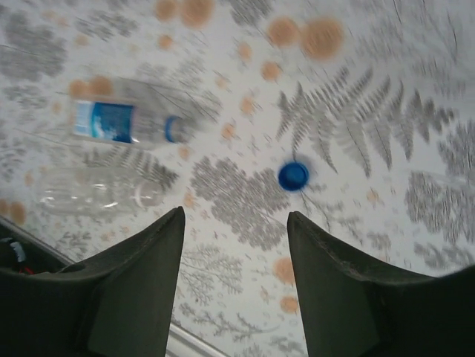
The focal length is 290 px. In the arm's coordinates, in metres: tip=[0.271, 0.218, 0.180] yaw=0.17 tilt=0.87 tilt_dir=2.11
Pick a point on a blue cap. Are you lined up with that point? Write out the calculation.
Blue cap: pixel (294, 174)
Going straight down, the gripper lands at: (300, 185)
Error right in the picture ≈ -0.005 m
Error up in the picture ≈ 0.010 m
Picture right, in the arm's axes = (cos(yaw), sin(yaw)) = (cos(0.17), sin(0.17)) = (0.986, 0.169)
Picture up, in the arm's axes = (-sin(yaw), cos(yaw)) = (-0.169, 0.986)
Move = error right × picture right + error up × picture up = -0.005 × (0.986, 0.169) + 0.010 × (-0.169, 0.986) = (-0.007, 0.009) m
Target = tip + move = (0.271, 0.218) + (-0.007, 0.009) = (0.264, 0.227) m
Length of the move = √((-0.007)² + 0.009²) = 0.011 m
Lined up (within 0.02 m)? 0.011 < 0.02, so yes
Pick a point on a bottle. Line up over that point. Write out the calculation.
Bottle: pixel (82, 191)
Going straight down, the gripper lands at: (300, 185)
Error right in the picture ≈ -0.317 m
Error up in the picture ≈ -0.024 m
Picture right, in the arm's axes = (cos(yaw), sin(yaw)) = (cos(0.17), sin(0.17)) = (0.986, 0.169)
Picture up, in the arm's axes = (-sin(yaw), cos(yaw)) = (-0.169, 0.986)
Move = error right × picture right + error up × picture up = -0.317 × (0.986, 0.169) + (-0.024) × (-0.169, 0.986) = (-0.309, -0.077) m
Target = tip + move = (0.271, 0.218) + (-0.309, -0.077) = (-0.038, 0.141) m
Length of the move = √((-0.309)² + (-0.077)²) = 0.318 m
Already lined up (within 0.02 m)? 0.318 ≥ 0.02, so no
